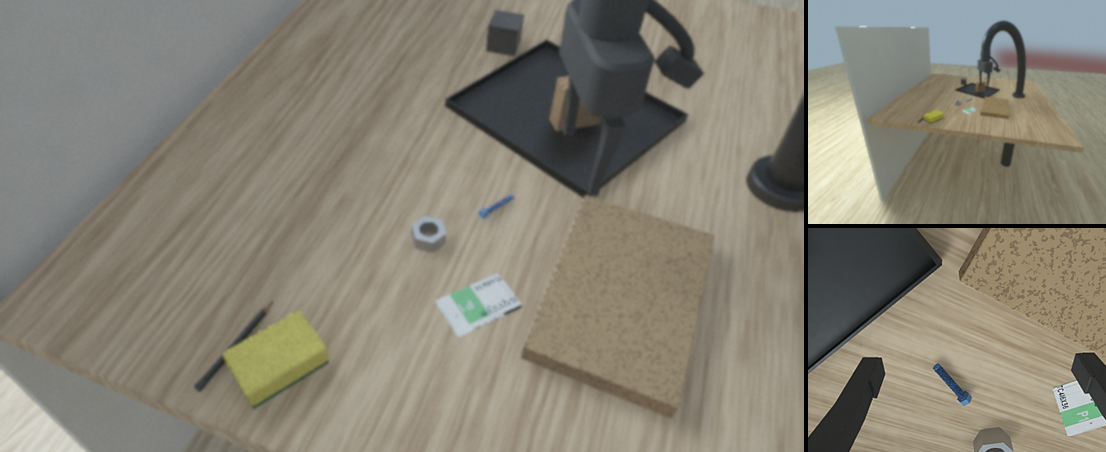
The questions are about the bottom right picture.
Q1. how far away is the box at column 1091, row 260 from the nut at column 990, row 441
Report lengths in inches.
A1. approx. 8.1in

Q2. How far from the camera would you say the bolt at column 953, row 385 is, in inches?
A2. approx. 9.6in

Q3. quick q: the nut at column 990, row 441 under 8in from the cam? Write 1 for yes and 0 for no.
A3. 0

